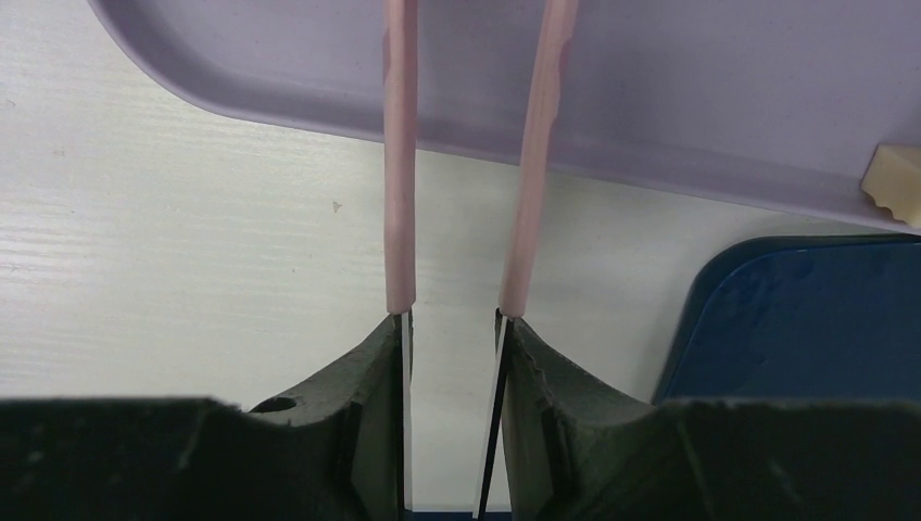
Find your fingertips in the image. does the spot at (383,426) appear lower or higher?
Lower.
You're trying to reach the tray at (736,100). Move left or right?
Right.
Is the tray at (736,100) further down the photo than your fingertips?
No.
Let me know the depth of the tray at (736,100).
Approx. 13.8 centimetres.
